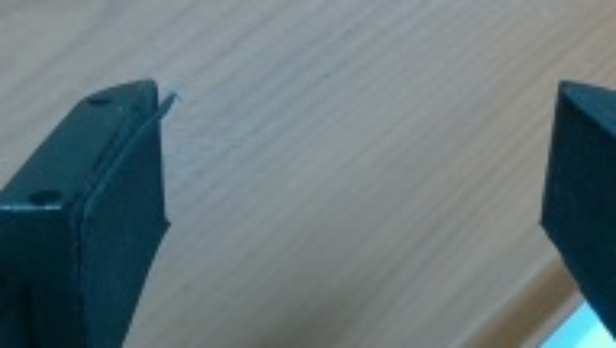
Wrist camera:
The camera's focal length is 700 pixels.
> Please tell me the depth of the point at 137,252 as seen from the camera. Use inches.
The point at 137,252 sits about 3.5 inches away.
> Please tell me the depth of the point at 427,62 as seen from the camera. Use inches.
The point at 427,62 sits about 6.9 inches away.
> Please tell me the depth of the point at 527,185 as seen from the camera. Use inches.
The point at 527,185 sits about 6.5 inches away.
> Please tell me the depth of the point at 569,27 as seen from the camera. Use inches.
The point at 569,27 sits about 7.2 inches away.
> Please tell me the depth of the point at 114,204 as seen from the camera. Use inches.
The point at 114,204 sits about 3.1 inches away.
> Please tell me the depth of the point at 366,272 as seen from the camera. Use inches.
The point at 366,272 sits about 6.0 inches away.
